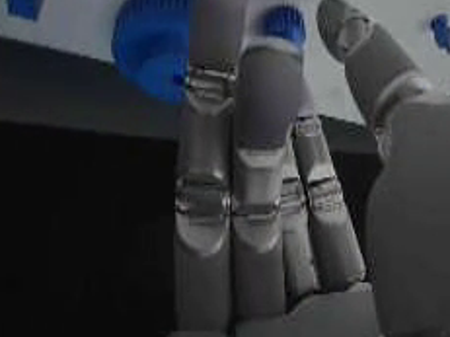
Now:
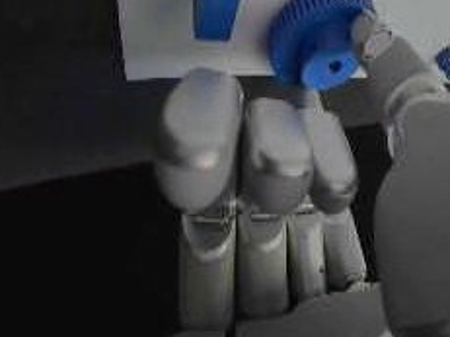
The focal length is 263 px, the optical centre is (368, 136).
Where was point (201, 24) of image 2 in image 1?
out of view
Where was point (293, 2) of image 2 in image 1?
out of view
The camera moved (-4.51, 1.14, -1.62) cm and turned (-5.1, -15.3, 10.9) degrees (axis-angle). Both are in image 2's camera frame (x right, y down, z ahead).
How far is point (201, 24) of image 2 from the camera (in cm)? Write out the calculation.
In image 1: out of view, so can't triangulate
Depth by eye ≈ 6.7 cm
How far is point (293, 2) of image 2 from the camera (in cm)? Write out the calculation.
In image 1: out of view, so can't triangulate
Depth by eye ≈ 11.2 cm
